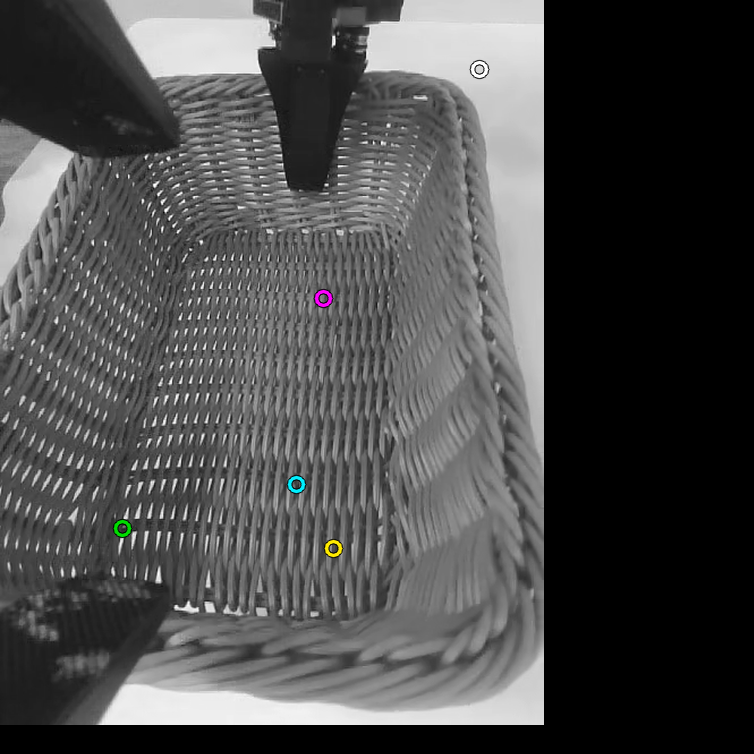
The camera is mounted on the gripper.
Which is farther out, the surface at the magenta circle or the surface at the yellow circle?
surface at the magenta circle
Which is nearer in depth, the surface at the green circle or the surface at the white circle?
surface at the green circle
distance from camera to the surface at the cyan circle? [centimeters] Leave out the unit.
28.1
